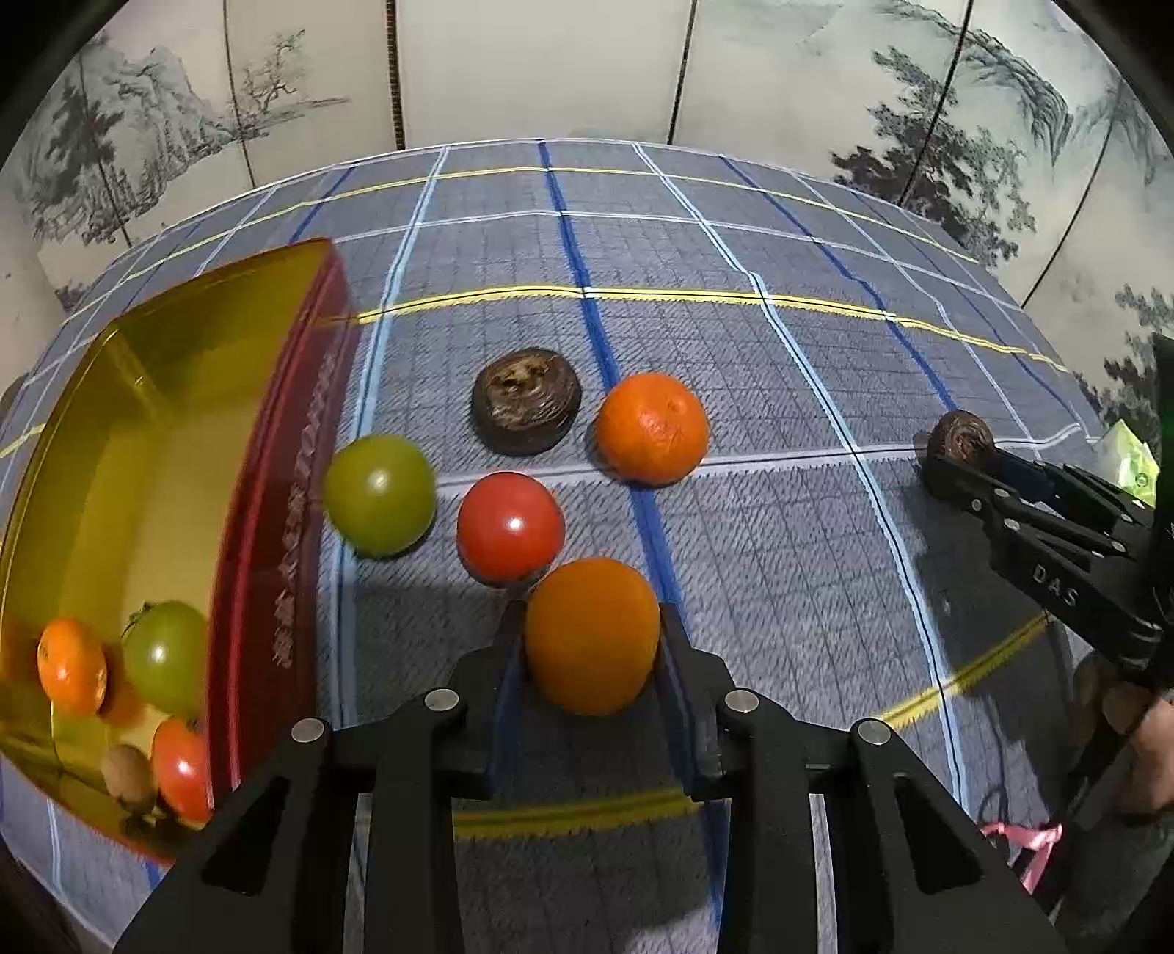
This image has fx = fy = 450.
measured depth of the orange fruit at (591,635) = 3.7 inches
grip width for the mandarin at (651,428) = 1.4 inches
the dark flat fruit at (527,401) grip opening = 1.5 inches
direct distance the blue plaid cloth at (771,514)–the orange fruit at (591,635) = 3.7 inches
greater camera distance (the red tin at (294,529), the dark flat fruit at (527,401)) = The dark flat fruit
